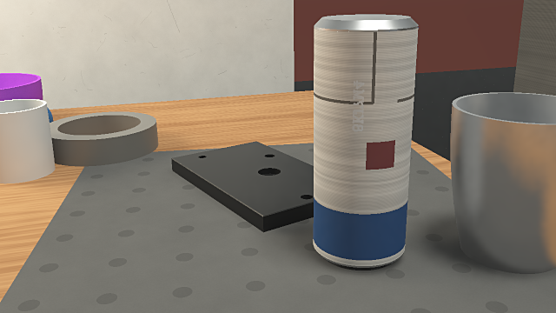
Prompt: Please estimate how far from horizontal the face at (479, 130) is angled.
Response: ~89 degrees.

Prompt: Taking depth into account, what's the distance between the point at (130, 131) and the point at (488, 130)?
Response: ~32.7 cm.

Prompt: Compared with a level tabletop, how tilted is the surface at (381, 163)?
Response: ~90 degrees.

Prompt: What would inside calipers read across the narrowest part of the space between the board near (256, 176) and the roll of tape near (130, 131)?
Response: ~5.2 cm.

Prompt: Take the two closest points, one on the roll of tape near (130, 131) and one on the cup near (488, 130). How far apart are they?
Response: ~28.7 cm.

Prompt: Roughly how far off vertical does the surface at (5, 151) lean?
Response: ~1 degree.

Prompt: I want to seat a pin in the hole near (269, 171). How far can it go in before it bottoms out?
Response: ~0.5 cm.

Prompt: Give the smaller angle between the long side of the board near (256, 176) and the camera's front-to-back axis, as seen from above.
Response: ~33 degrees.

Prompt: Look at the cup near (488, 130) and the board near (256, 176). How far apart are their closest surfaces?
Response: ~7.4 cm.

